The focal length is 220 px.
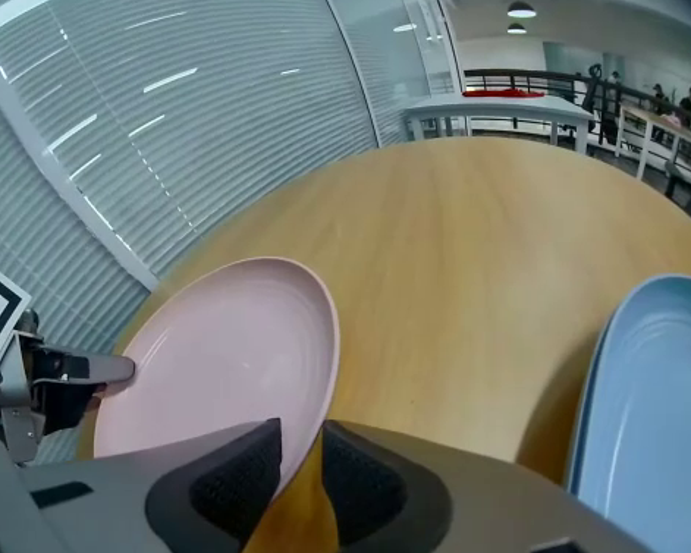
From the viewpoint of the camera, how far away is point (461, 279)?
183 mm

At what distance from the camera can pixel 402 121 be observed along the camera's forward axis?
4.123 feet

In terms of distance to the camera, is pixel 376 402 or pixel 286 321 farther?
pixel 286 321

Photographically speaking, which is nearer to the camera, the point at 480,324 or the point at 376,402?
the point at 376,402

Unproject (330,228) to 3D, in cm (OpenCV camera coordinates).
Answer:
(-1.9, -6.7, 30.8)

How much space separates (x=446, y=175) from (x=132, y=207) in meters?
0.61

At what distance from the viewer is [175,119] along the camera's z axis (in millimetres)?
378

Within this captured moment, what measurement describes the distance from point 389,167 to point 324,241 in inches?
10.12

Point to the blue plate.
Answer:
(678, 404)

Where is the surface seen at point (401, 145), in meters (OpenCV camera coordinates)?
(0.151, -0.335, 0.552)

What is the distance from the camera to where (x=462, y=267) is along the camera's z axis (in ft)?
0.63

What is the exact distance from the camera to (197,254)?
42.0cm

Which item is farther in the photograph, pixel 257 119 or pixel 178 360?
pixel 257 119

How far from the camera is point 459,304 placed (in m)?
0.17

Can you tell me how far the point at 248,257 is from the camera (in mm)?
319

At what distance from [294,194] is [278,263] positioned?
1.222ft

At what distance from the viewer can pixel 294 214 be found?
0.39 m

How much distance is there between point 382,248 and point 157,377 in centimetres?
25.3
